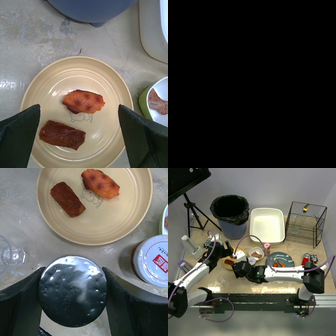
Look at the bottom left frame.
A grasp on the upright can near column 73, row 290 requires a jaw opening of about 0.052 metres.
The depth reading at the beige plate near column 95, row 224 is 0.254 metres.
